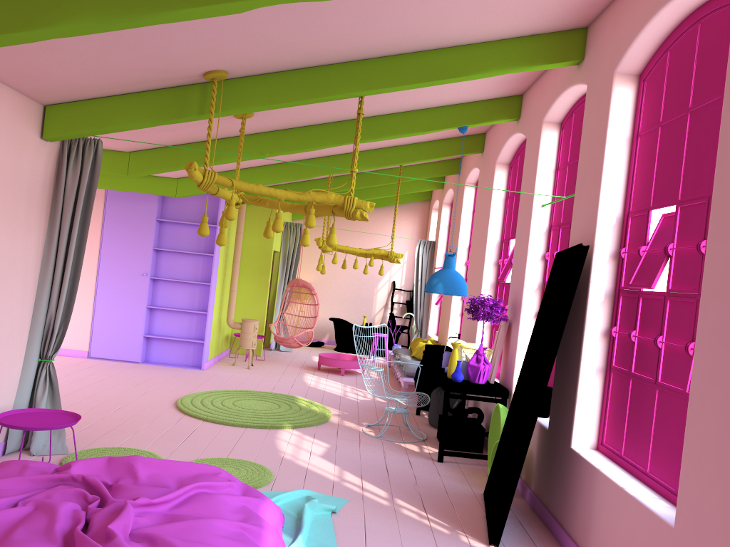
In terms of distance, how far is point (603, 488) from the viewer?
13.4 feet

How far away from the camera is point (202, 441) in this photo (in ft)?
20.5

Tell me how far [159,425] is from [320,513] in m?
2.68

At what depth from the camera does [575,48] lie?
5.38 m

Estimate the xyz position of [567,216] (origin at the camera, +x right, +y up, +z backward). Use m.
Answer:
(1.93, 0.61, -6.02)

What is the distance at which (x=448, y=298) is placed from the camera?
11.2 m

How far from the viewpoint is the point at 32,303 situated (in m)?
5.48

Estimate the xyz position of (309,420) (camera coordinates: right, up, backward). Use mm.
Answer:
(-654, -1634, -7383)

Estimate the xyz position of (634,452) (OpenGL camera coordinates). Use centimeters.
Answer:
(178, -114, -418)

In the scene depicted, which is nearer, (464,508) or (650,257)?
(650,257)

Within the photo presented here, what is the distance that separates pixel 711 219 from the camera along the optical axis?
3.18 metres

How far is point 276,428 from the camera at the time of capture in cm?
703

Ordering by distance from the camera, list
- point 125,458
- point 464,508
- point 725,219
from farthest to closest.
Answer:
point 464,508
point 125,458
point 725,219

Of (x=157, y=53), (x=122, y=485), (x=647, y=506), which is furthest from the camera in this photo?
(x=157, y=53)

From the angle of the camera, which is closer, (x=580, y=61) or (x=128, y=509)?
(x=128, y=509)

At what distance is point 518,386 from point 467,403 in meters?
3.20

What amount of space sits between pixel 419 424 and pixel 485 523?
3134 mm

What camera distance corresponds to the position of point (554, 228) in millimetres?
6328

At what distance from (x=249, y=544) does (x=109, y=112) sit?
3.72 meters

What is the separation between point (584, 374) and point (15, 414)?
4396mm

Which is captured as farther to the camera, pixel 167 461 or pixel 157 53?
pixel 157 53

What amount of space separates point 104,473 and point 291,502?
4.91ft

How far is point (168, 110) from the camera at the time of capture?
531 centimetres
